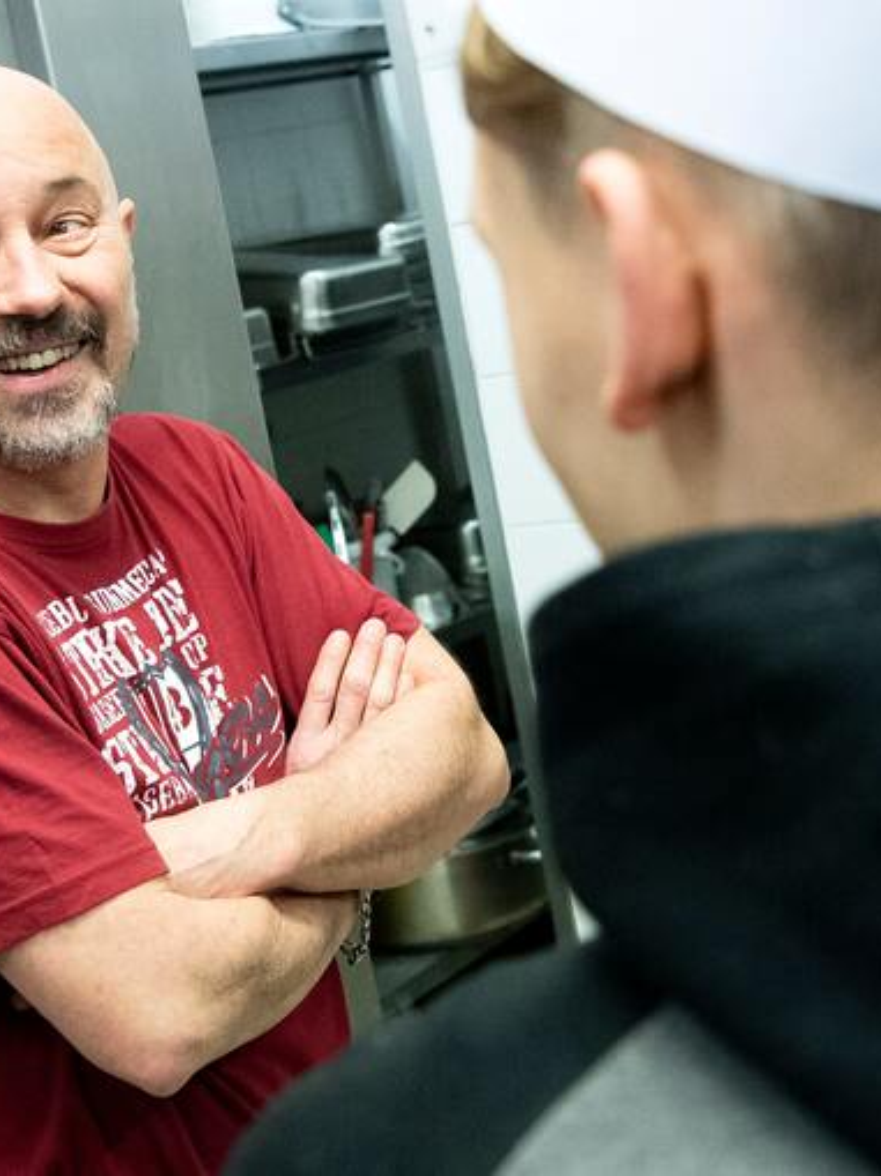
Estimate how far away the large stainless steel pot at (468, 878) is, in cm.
287.7
